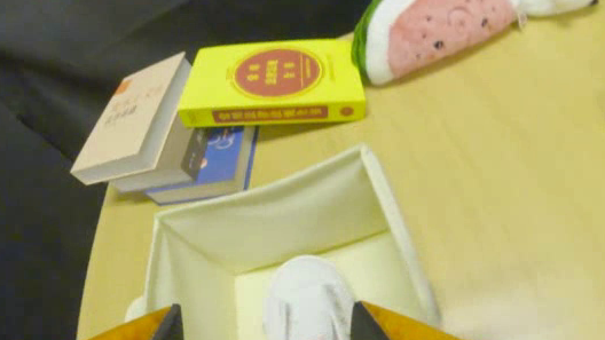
1. If the robot picked up the yellow book and carried it over to the shoe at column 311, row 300, would it move up or down in the image?
(A) down
(B) up
(A) down
2. Seen from the camera, does the shoe have to move closer or farther to get over to the yellow book?
(A) closer
(B) farther
(B) farther
